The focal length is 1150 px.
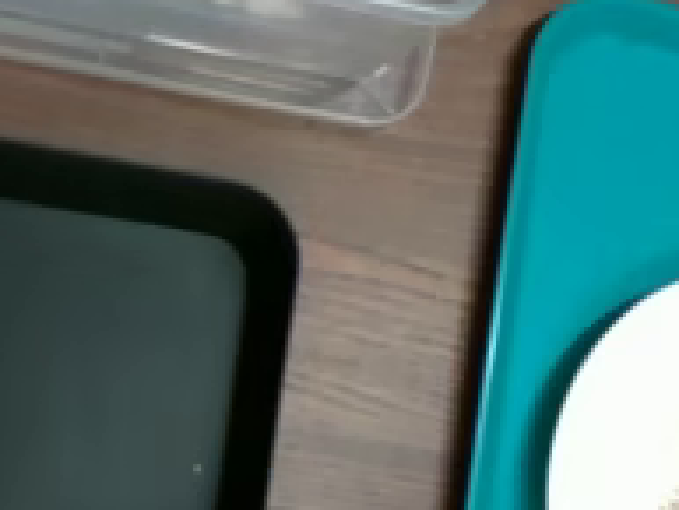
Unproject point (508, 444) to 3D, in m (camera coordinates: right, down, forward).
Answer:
(0.065, 0.073, 0.439)

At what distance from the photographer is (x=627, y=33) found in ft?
1.60

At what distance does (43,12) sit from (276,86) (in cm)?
8.1

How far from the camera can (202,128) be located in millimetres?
441

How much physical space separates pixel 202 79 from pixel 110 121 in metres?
0.04

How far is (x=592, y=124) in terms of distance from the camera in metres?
0.48

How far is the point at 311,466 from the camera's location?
1.393 ft

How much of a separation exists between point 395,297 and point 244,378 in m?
0.07

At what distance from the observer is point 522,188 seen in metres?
0.45

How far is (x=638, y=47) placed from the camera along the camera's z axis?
492 millimetres

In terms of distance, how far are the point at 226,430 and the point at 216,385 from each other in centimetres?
1.6

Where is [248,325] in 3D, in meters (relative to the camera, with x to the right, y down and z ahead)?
(-0.030, 0.025, 0.425)

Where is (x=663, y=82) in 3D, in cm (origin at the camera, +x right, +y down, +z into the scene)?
(14.3, -7.7, 49.2)

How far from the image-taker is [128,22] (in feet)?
1.34

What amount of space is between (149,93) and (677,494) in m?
0.25

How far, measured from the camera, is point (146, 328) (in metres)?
0.42

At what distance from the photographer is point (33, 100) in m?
0.43
